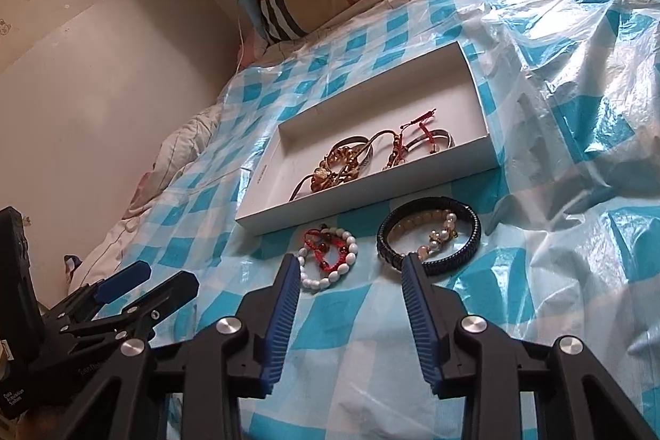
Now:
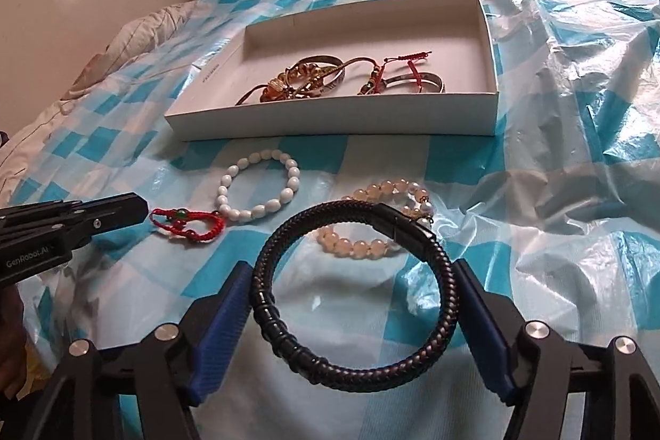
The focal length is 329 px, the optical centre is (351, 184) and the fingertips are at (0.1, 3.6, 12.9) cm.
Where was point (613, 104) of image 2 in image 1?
[585, 106]
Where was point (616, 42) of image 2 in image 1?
[579, 44]
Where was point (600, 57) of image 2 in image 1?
[566, 66]
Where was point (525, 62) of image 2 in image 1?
[509, 93]
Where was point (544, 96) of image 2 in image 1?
[528, 121]
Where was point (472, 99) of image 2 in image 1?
[474, 145]
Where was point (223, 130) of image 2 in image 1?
[288, 220]
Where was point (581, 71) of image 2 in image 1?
[553, 88]
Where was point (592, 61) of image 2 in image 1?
[560, 73]
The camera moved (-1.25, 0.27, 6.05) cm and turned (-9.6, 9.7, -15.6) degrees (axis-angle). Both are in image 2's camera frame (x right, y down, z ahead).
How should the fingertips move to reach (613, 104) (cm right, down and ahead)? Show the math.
Same point in image 1: (585, 106)
Lens distortion: too large to triangulate
Estimated depth ≈ 15.8 cm
Right of the camera ≈ 17.0 cm
Down from the camera ≈ -5.2 cm
From the fingertips = (right, down, depth) - fingertips = (17.0, -5.2, 15.8) - (0.1, 3.6, 12.9) = (16.9, -8.8, 2.9) cm
Between the fingers? no
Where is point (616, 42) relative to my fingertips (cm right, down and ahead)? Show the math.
Same point in image 1: (579, 44)
Lens distortion: too large to triangulate
Estimated depth ≈ 18.0 cm
Right of the camera ≈ 21.3 cm
Down from the camera ≈ -11.4 cm
From the fingertips = (right, down, depth) - fingertips = (21.3, -11.4, 18.0) - (0.1, 3.6, 12.9) = (21.2, -15.0, 5.1) cm
Between the fingers? no
